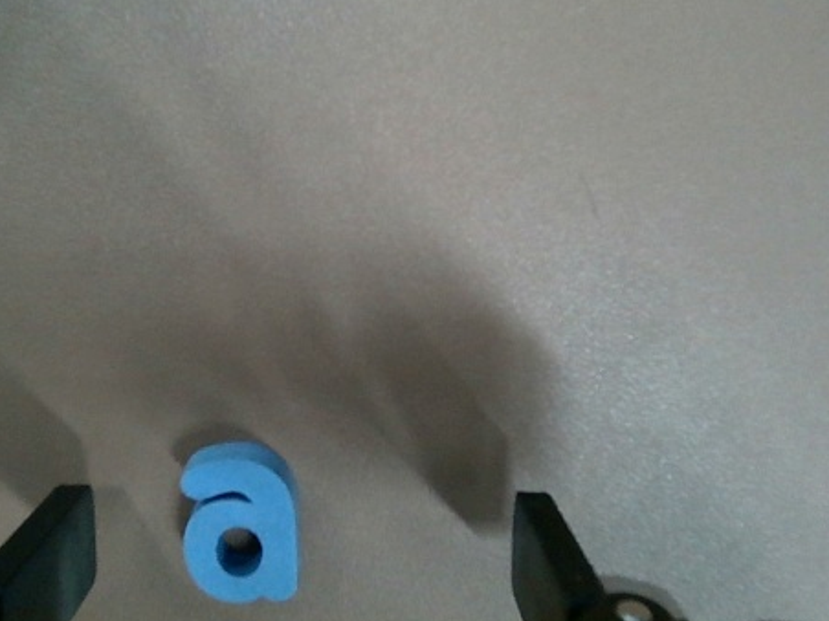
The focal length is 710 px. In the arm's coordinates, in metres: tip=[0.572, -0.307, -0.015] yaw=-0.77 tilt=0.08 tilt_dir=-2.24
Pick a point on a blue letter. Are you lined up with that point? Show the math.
Blue letter: at (241, 543)
Spot straight below the gripper: (305, 525)
Gap right in the picture ≈ -0.013 m
Gap up in the picture ≈ 0.002 m
Picture right, in the arm's axes = (cos(yaw), sin(yaw)) = (cos(-0.77), sin(-0.77)) = (0.718, -0.696)
Picture up, in the arm's axes = (-sin(yaw), cos(yaw)) = (0.696, 0.718)
Move = gap right × picture right + gap up × picture up = -0.013 × (0.718, -0.696) + 0.002 × (0.696, 0.718) = (-0.008, 0.010) m
Target = tip + move = (0.572, -0.307) + (-0.008, 0.010) = (0.564, -0.297) m
Distance to move = √((-0.008)² + 0.010²) = 0.013 m
Lined up (within 0.02 m)? 0.013 < 0.02, so yes
